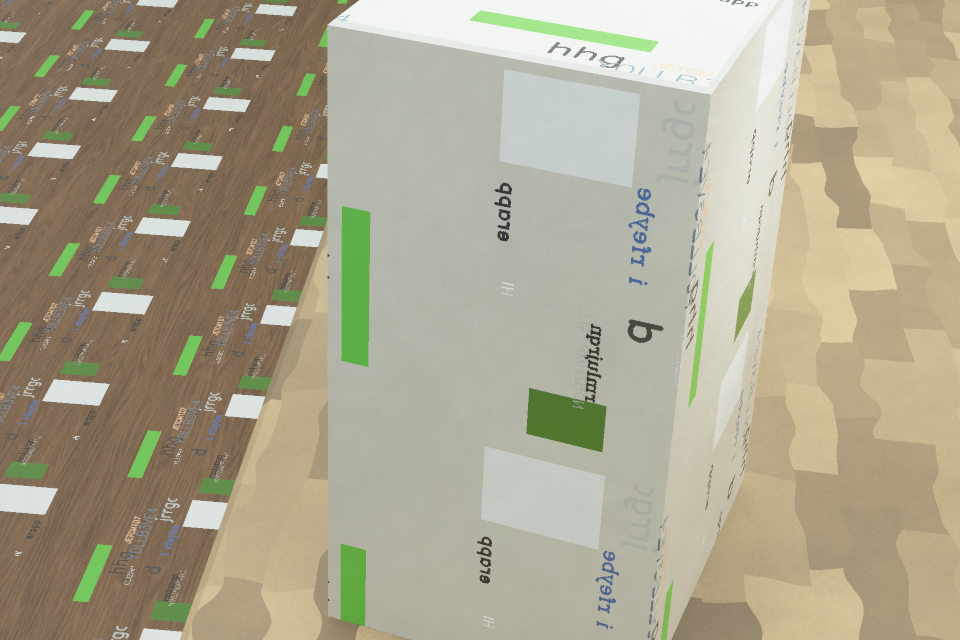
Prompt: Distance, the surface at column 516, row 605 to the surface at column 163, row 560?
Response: 160.7 centimetres

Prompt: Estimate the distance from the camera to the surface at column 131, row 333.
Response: 228.5 centimetres

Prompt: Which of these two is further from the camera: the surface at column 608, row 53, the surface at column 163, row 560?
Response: the surface at column 163, row 560

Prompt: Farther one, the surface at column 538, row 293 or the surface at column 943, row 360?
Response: the surface at column 943, row 360

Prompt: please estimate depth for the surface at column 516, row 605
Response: 33.2 centimetres

